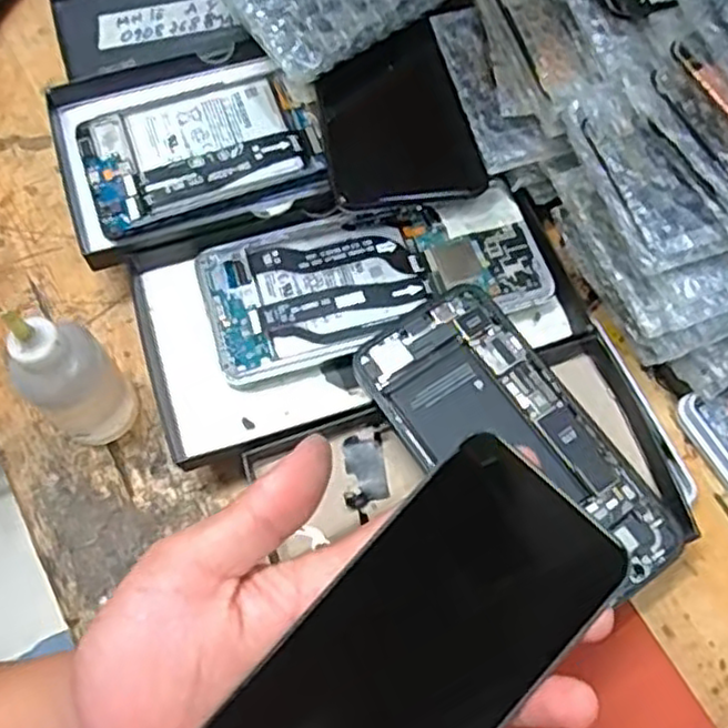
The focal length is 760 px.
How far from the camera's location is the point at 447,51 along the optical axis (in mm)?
368

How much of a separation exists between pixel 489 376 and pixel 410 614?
0.392ft

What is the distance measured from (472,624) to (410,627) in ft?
0.065

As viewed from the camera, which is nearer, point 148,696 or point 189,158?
point 148,696

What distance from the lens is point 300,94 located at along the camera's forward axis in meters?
0.379

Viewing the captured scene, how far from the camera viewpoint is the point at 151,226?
0.363 meters

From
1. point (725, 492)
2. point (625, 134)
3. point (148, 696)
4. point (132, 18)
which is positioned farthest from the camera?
point (132, 18)

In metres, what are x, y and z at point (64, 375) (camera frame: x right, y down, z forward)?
(-0.118, 0.004, 0.304)

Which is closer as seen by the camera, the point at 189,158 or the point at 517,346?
the point at 517,346

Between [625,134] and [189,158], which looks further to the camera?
[189,158]

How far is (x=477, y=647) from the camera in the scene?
0.240 meters

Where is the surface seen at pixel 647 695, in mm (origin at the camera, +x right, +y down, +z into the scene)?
(116, 135, 311)

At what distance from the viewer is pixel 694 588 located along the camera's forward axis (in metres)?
0.334

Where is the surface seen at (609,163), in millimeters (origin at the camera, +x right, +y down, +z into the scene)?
(99, -81, 301)

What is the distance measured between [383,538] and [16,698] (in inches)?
5.70

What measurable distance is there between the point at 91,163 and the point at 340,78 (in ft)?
0.439

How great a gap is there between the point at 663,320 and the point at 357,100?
0.197 meters

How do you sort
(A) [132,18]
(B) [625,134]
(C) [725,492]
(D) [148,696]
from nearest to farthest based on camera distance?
(D) [148,696], (B) [625,134], (C) [725,492], (A) [132,18]

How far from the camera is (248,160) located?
1.217 ft

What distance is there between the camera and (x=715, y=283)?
30.2 centimetres

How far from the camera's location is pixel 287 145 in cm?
37.5

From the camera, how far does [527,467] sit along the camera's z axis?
0.818 feet

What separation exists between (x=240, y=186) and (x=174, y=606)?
0.206m
